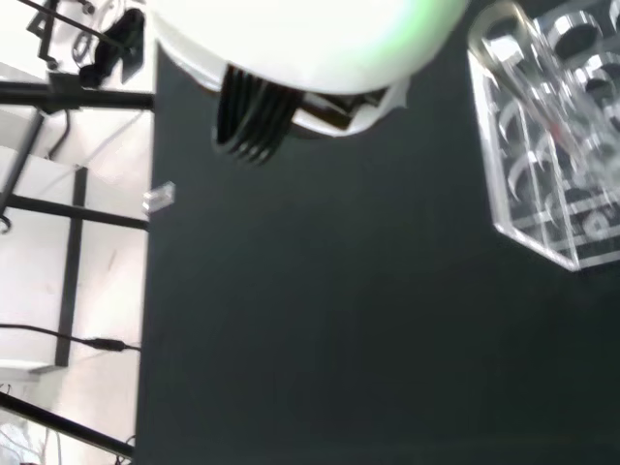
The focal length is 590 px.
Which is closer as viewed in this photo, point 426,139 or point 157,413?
point 426,139

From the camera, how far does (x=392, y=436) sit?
323 mm

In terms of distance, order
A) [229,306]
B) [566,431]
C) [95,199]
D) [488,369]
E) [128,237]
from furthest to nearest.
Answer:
[95,199] > [128,237] > [229,306] > [488,369] > [566,431]

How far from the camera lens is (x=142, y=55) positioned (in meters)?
2.095

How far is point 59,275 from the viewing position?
7.291 ft

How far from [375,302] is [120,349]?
1.696 metres

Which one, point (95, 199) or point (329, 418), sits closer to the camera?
point (329, 418)

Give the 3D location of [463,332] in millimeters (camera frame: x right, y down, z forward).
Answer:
(78, 52, 308)

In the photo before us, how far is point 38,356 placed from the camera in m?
2.086

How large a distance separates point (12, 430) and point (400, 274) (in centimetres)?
230.8

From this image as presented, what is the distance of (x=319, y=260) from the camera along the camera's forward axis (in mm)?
391

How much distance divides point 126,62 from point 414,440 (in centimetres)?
213.5

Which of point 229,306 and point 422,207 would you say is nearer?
point 422,207

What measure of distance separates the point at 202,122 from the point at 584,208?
34.7 centimetres

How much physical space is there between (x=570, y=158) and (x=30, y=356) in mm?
2148

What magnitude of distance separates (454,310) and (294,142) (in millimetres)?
183

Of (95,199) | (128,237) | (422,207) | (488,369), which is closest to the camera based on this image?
(488,369)

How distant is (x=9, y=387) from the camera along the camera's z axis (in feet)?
7.569

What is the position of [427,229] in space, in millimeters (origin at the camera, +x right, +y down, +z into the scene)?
(65, -2, 337)

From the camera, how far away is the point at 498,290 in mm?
300

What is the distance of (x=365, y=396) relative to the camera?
13.46 inches

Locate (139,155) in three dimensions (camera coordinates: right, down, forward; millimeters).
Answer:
(-611, -275, 2092)

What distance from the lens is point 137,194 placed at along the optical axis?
80.39 inches
